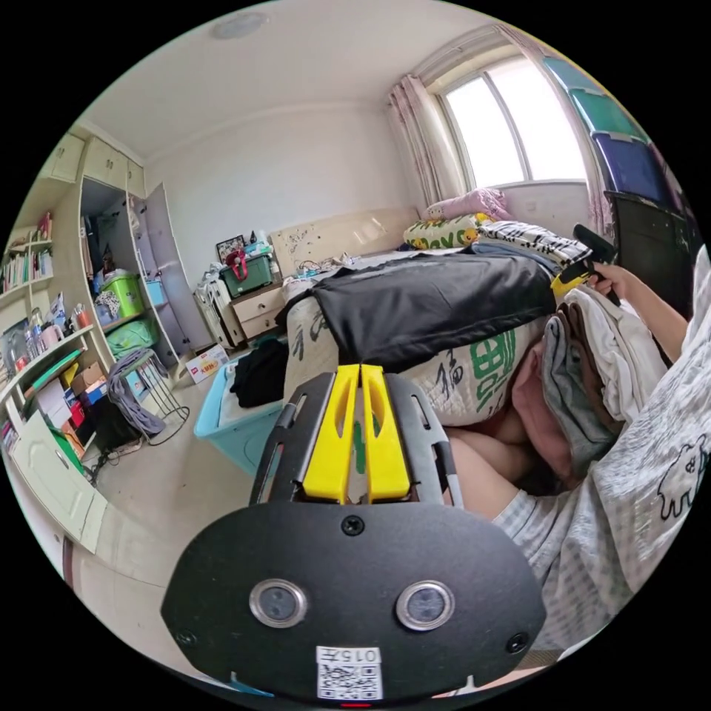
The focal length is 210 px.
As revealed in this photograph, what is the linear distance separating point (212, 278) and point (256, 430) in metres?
2.85

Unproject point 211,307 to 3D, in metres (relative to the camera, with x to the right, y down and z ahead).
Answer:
(-2.200, -0.826, 2.629)

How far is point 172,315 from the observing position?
9.742 feet

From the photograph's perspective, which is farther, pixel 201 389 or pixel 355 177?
pixel 355 177

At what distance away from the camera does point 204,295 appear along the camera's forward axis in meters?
2.50

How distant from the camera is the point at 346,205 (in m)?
3.25

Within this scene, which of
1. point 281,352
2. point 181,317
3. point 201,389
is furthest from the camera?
point 181,317

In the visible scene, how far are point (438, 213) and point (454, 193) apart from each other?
65.2 centimetres

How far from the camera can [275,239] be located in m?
3.14

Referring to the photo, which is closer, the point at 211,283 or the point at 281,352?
the point at 281,352

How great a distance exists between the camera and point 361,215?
3.37 metres

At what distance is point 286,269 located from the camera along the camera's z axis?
3.34 metres

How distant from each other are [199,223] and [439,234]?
13.195ft

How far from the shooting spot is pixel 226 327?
2854 millimetres

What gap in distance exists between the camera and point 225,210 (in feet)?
8.69

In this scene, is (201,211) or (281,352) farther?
(201,211)

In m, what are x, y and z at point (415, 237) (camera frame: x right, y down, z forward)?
(0.934, -1.991, 2.898)

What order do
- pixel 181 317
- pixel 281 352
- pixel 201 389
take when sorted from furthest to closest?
pixel 181 317 > pixel 201 389 > pixel 281 352

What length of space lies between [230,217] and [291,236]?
3.976 ft

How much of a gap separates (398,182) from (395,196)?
343mm

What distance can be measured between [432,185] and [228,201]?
144.19 inches

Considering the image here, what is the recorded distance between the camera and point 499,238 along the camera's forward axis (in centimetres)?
85.5

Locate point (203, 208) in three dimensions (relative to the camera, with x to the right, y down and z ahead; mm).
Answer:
(-2744, -2741, 2460)
